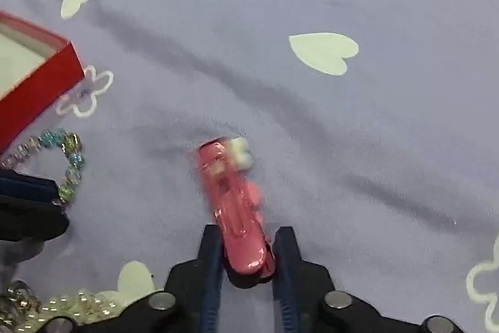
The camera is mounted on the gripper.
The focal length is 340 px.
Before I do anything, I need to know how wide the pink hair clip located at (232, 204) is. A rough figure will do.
Roughly 19 millimetres.
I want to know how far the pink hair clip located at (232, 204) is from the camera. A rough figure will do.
Roughly 124 millimetres.
